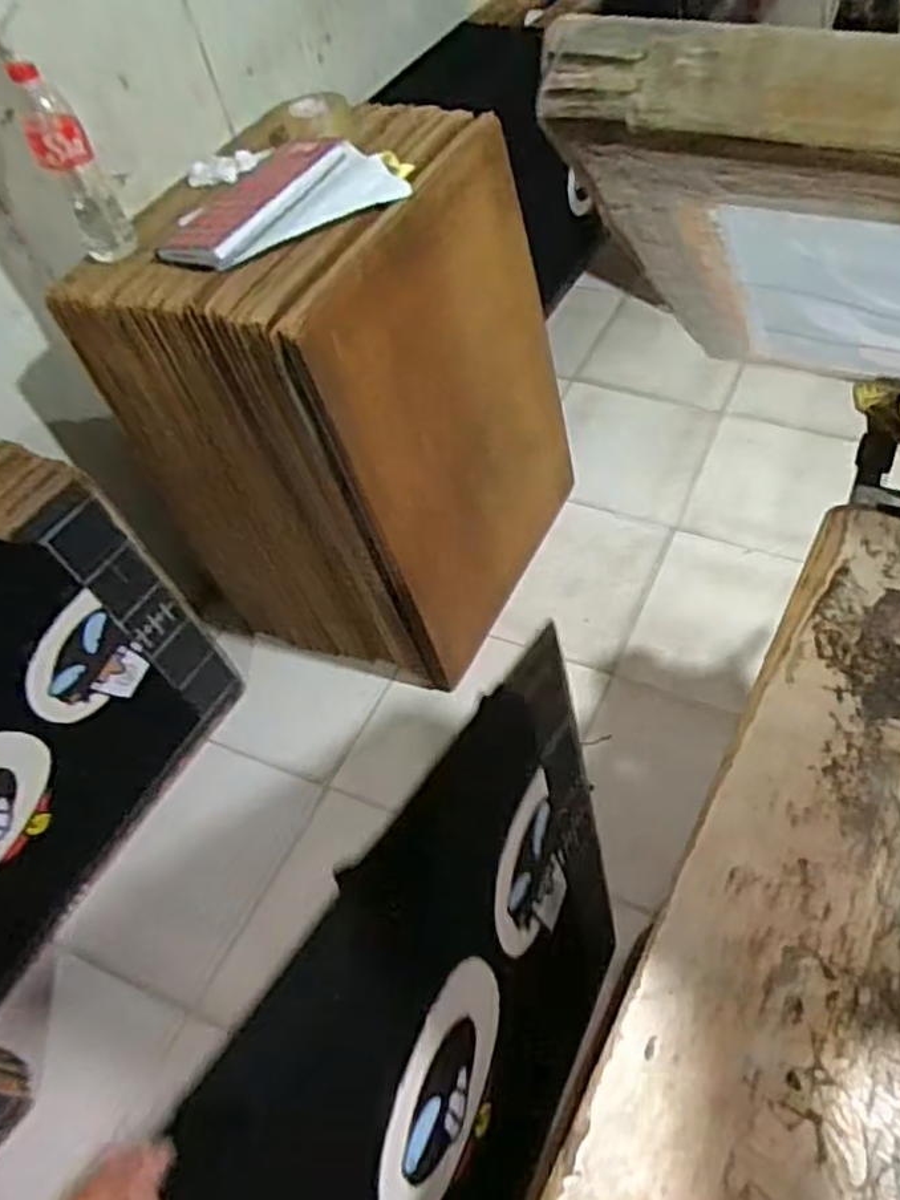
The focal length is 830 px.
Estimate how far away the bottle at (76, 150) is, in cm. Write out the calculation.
Edge pixels: (12, 58), (122, 258)
Physical span: about 29.4 cm
Span in the image = sqrt((122 - 12)^2 + (258 - 58)^2) = 228 px
Distance = focal length * physical span / span in the image = 830 * 29.4 / 228 = 107.0 cm
